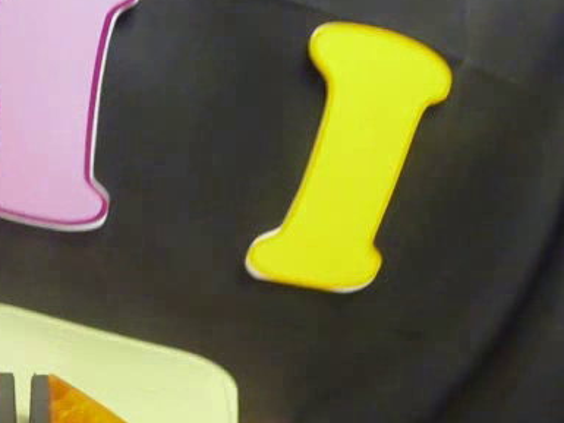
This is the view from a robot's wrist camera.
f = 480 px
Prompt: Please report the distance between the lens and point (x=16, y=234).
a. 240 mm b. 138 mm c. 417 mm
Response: c. 417 mm

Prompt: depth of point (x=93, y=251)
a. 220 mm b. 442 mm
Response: b. 442 mm

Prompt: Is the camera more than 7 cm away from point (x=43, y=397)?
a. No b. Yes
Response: b. Yes

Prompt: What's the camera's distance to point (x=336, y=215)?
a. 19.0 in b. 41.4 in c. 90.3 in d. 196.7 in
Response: a. 19.0 in

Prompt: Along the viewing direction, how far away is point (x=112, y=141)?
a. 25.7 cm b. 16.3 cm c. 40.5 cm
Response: c. 40.5 cm

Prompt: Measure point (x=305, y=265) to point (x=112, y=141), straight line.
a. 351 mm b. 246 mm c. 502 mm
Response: b. 246 mm

